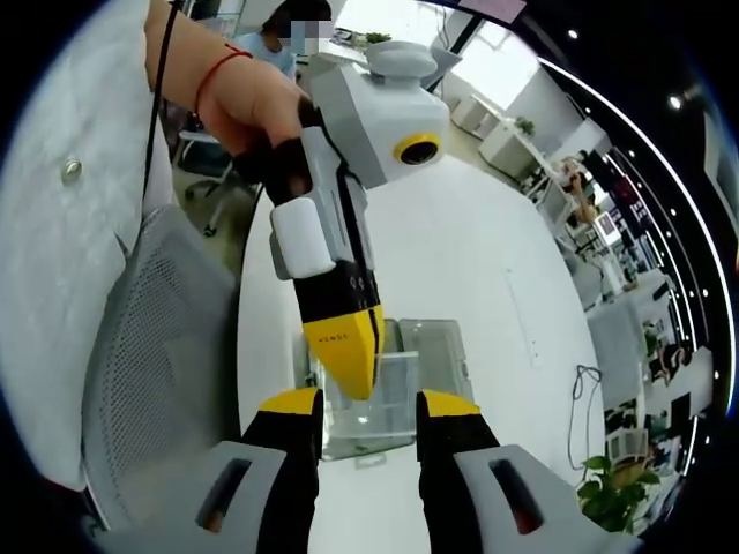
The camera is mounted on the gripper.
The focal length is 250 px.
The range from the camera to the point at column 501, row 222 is 69 centimetres.
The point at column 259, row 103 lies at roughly 9 centimetres from the camera.
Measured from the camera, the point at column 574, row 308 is 70 centimetres away.
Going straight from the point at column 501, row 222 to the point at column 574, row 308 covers 48 centimetres.
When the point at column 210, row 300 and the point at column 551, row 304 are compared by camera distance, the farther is the point at column 551, row 304.
